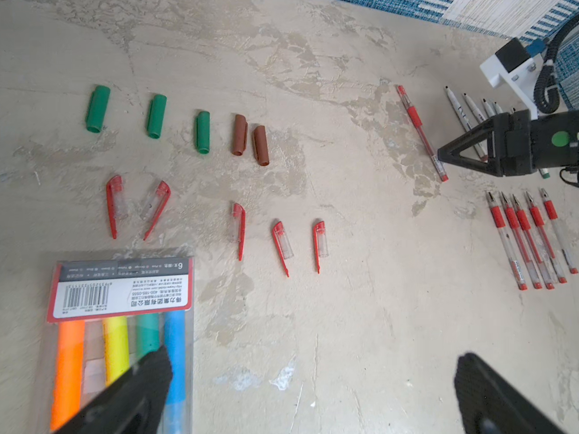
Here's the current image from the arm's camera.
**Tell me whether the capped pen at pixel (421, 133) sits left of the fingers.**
no

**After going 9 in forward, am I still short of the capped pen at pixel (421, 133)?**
yes

